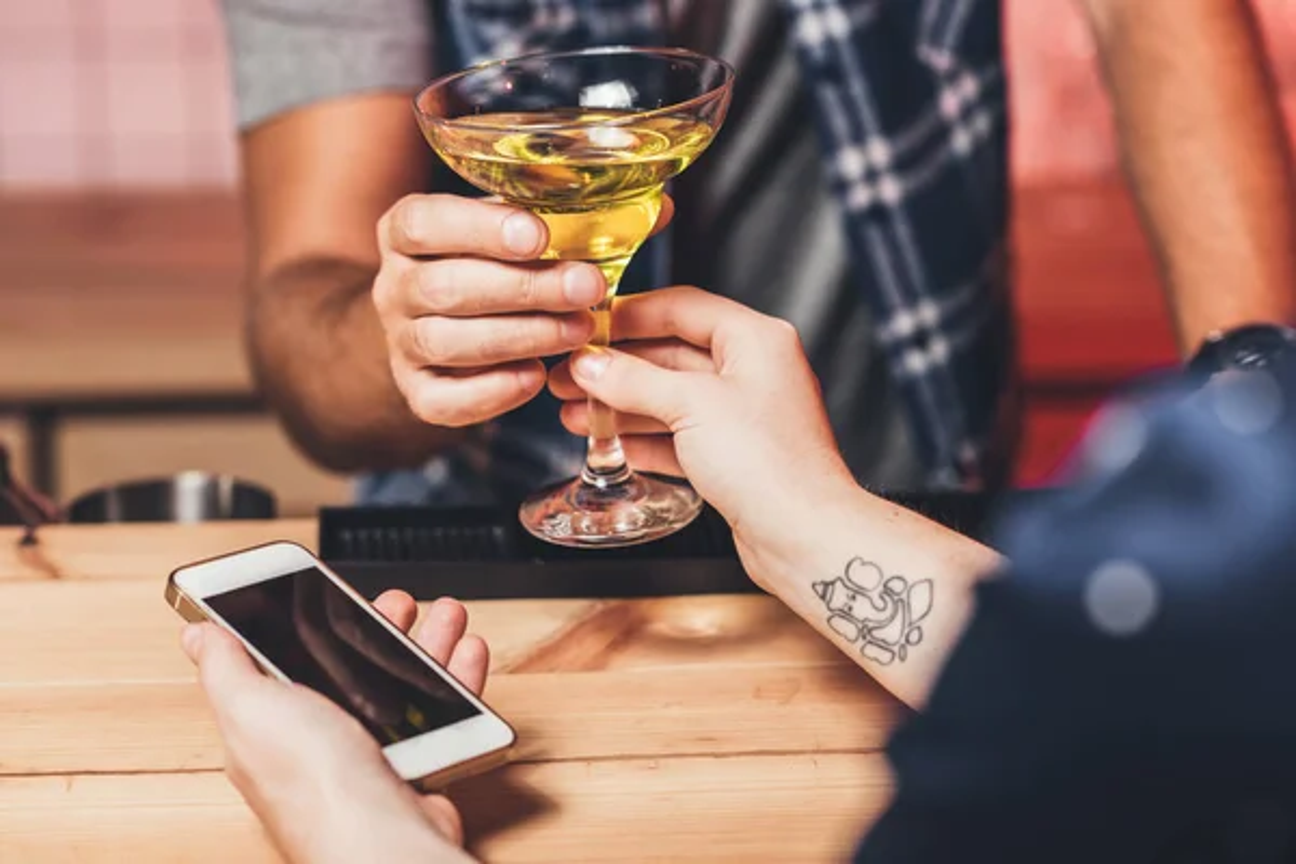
physical length of the cocktail glass at pixel [588, 212] - 18cm
sensor-to-cocktail glass at pixel [588, 212] distance - 86cm
